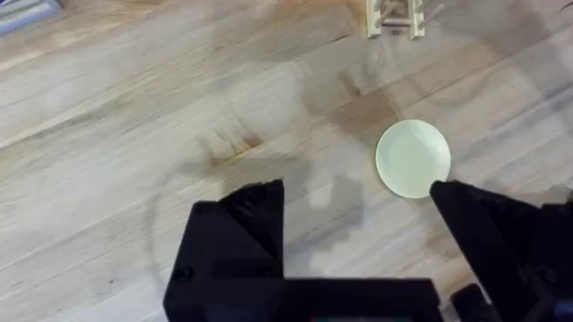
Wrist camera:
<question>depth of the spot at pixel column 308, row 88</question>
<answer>0.469 meters</answer>
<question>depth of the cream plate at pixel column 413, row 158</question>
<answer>0.477 meters</answer>
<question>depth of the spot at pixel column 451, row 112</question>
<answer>0.496 meters</answer>
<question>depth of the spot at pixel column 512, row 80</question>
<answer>0.513 meters</answer>
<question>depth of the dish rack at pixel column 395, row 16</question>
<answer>0.495 meters</answer>
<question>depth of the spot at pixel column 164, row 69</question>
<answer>0.444 meters</answer>
